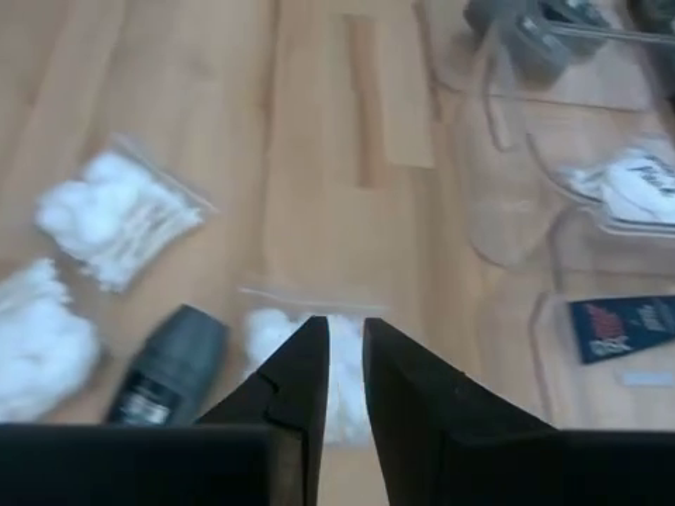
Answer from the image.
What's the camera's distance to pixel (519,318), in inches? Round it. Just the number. 13
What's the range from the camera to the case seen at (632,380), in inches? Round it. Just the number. 13
